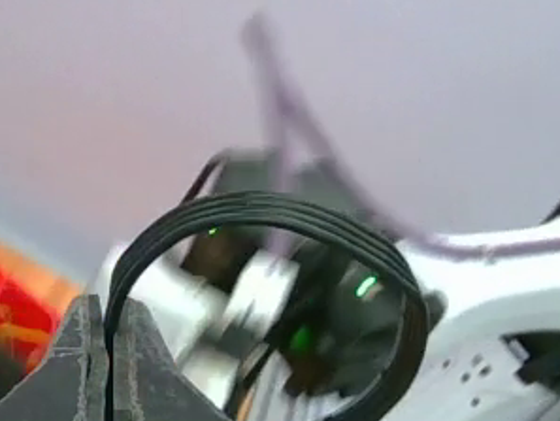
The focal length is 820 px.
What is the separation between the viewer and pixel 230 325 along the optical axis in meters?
0.273

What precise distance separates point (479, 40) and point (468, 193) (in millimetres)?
157

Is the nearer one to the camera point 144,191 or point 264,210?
point 264,210

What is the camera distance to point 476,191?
2.828 feet

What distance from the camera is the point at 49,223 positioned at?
973mm

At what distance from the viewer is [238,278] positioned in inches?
12.74

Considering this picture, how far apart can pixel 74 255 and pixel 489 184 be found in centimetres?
48.2

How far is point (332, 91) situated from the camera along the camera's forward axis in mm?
834

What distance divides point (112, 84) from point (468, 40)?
358mm

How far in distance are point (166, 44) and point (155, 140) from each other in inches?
4.41

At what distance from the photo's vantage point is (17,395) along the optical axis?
0.302ft

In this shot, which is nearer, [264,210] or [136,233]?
[264,210]

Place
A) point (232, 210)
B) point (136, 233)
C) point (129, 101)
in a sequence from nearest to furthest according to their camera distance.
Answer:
point (232, 210) < point (129, 101) < point (136, 233)

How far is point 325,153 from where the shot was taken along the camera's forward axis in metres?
0.865

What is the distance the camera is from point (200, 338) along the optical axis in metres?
0.271

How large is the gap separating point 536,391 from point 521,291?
0.155m

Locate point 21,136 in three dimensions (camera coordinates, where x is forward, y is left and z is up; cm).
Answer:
(92.2, 30.3, 8.7)

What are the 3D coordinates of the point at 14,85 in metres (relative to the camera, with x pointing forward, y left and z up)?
(0.892, 0.302, 0.142)

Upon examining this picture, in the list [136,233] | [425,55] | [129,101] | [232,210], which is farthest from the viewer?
[136,233]

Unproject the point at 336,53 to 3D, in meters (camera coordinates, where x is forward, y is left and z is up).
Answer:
(0.816, -0.050, 0.152)

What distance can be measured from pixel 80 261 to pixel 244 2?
389mm

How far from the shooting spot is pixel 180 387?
0.099 m
